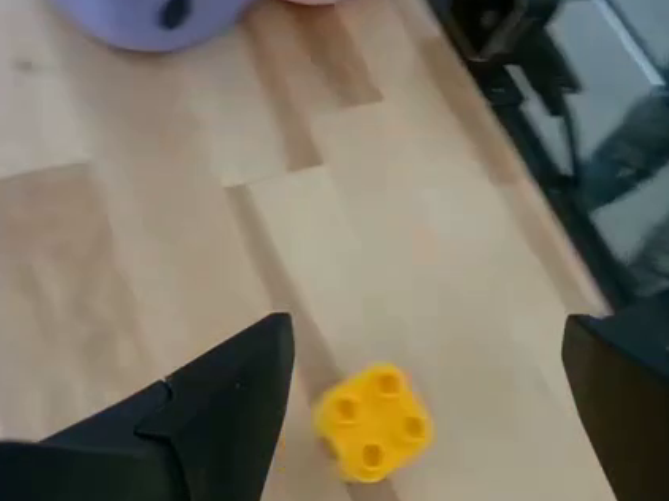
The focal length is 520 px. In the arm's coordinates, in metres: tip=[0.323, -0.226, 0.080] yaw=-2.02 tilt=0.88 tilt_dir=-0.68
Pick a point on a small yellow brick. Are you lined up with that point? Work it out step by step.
Small yellow brick: at (373, 420)
Where the gripper would land, going straight down: (369, 404)
Error right in the picture ≈ 0.002 m
Error up in the picture ≈ -0.005 m
Picture right, in the arm's axes = (cos(yaw), sin(yaw)) = (cos(-2.02), sin(-2.02)) = (-0.434, -0.901)
Picture up, in the arm's axes = (-sin(yaw), cos(yaw)) = (0.901, -0.434)
Move = error right × picture right + error up × picture up = 0.002 × (-0.434, -0.901) + (-0.005) × (0.901, -0.434) = (-0.005, 0.000) m
Target = tip + move = (0.323, -0.226) + (-0.005, 0.000) = (0.318, -0.226) m
Length of the move = √((-0.005)² + 0.000²) = 0.005 m
Lined up (within 0.02 m)? 0.005 < 0.02, so yes
